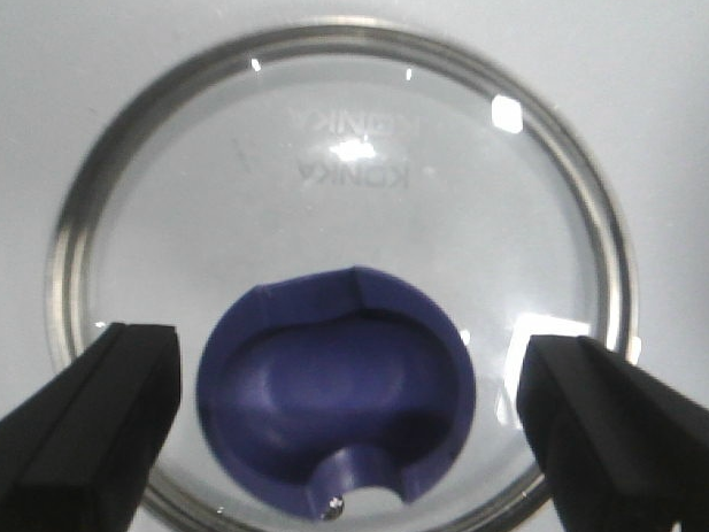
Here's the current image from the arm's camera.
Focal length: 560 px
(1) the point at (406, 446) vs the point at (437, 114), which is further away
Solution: point at (437, 114)
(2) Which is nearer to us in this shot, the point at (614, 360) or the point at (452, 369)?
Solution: point at (614, 360)
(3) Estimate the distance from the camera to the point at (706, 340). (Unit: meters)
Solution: 0.179
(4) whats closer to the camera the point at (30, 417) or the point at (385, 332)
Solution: point at (30, 417)
